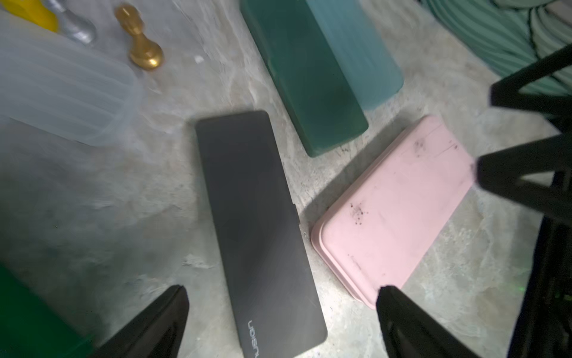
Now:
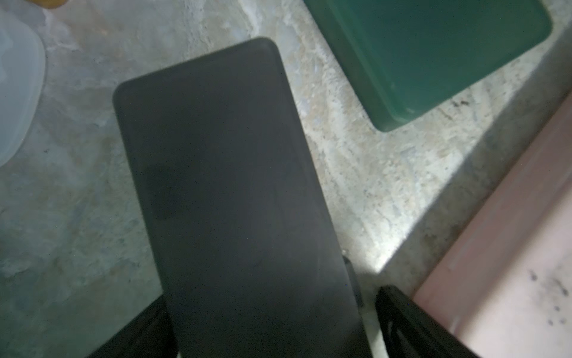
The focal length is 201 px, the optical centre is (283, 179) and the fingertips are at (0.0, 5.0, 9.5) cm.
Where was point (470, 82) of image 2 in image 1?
[346, 141]
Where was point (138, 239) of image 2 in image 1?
[182, 194]
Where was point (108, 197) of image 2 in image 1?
[167, 170]
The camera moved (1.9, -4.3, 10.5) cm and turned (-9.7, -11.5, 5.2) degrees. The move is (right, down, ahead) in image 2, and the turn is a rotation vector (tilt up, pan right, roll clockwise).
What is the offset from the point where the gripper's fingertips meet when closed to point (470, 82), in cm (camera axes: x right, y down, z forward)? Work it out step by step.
In image 1: (346, 141)
Lens distortion: small
With the camera's turn undone = (346, 141) rotated by (9.7, 11.5, -5.2) degrees = (393, 90)
Shift in x = 393 - 470 = -77 px
Pixels from centre = 393 - 283 = 110 px
Depth = (focal length · move right - pixels from centre · move ahead) / shift = (201 · 1.9 - 110 · 10.5) / (-77) = (381.9 - 1155) / (-77) = -773.1 / (-77) = 10.0 cm
Right of the camera ≈ 9.4 cm
Down from the camera ≈ -4.6 cm
From the fingertips = (right, down, depth) - fingertips = (9.4, -4.6, 10.0) - (0.0, 5.0, 9.5) = (9.4, -9.6, 0.5) cm
If I closed now, would that point be between the fingertips? no
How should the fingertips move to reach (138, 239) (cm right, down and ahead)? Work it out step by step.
In image 1: (182, 194)
Lens distortion: small
With the camera's turn undone = (182, 194) rotated by (9.7, 11.5, -5.2) degrees = (229, 167)
Shift in x = 229 - 138 = 91 px
Pixels from centre = 229 - 283 = -54 px
Depth = (focal length · move right - pixels from centre · move ahead) / shift = (201 · 1.9 - (-54) · 10.5) / 91 = (381.9 - (-567)) / 91 = 948.9 / 91 = 10.4 cm
Right of the camera ≈ -7.6 cm
Down from the camera ≈ 2.9 cm
From the fingertips = (right, down, depth) - fingertips = (-7.6, 2.9, 10.4) - (0.0, 5.0, 9.5) = (-7.6, -2.1, 0.9) cm
If I closed now, would that point be between the fingertips? no
